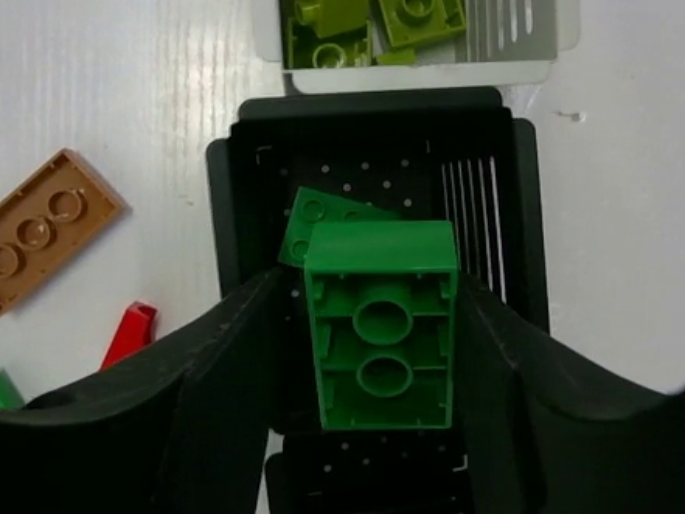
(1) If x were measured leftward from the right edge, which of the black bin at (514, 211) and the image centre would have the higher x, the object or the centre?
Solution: the centre
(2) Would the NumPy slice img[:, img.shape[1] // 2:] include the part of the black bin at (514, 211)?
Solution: yes
